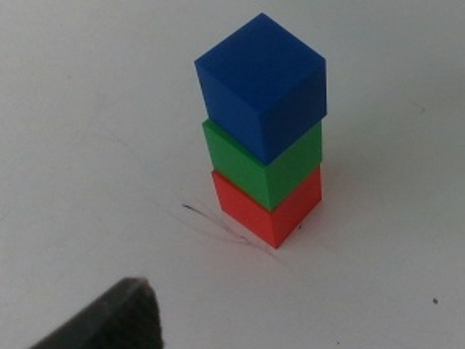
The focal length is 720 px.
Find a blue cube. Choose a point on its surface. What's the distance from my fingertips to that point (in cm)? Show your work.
Where the fingertips would meet: at (381, 326), depth ~ 11.9 cm
Blue cube: at (261, 70), depth ~ 37.5 cm
Forward = object depth - fingertip depth = 37.5 - 11.9 = 25.6 cm
Right of the fingertips ~ -4.8 cm
Down from the fingertips ~ -6.4 cm
Straight-line distance = sqrt(forward**2 + right**2 + down**2) = sqrt(25.6**2 + (-4.8)**2 + (-6.4)**2) = 26.8 cm
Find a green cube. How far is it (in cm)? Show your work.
Location: (268, 182)
Edges: (214, 164), (316, 167)
Size in pixels = sqrt((316 - 214)**2 + (167 - 164)**2) = 102 px
Actual size ~ 6.3 cm
Distance = focal length * actual size / size in pixels = 720 * 6.3 / 102 = 44.5 cm
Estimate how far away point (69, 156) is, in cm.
52.5
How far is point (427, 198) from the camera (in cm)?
51.4
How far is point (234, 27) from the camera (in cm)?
58.6
